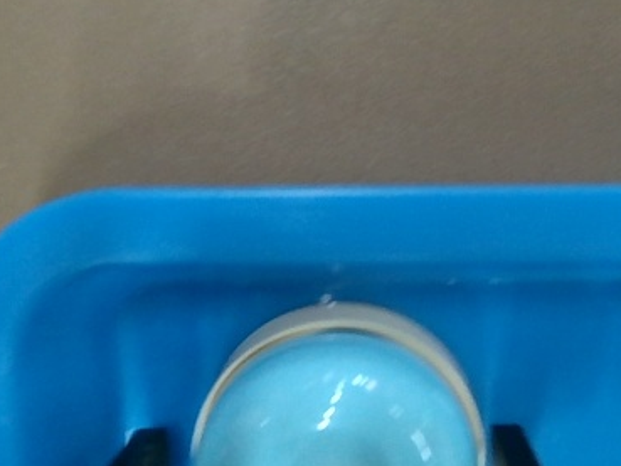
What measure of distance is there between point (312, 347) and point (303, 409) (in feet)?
0.041

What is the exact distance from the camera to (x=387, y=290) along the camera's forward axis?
0.148 m

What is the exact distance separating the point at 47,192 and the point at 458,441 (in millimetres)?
108

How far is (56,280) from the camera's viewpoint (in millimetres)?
128

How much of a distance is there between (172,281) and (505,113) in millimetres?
85

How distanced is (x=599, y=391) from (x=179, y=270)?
100 millimetres

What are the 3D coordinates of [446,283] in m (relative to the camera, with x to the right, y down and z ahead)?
(0.031, 0.011, 0.147)

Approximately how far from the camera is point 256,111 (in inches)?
5.91

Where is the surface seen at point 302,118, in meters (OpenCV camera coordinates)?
(-0.002, -0.026, 0.149)

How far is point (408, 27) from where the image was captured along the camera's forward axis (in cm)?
14.4

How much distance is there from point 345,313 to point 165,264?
0.040 meters

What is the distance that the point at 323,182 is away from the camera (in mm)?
152

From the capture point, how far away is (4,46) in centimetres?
15.3

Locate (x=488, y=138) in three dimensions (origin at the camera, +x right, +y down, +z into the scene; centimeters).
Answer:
(4.1, -2.2, 14.6)

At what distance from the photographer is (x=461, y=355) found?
150 millimetres

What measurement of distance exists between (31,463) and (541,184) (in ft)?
0.406

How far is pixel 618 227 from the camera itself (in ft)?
0.380

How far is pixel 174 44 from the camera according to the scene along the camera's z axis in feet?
0.490

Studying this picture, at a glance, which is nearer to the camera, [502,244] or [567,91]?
[502,244]

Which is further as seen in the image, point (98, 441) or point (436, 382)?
point (98, 441)

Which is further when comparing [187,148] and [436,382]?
[187,148]
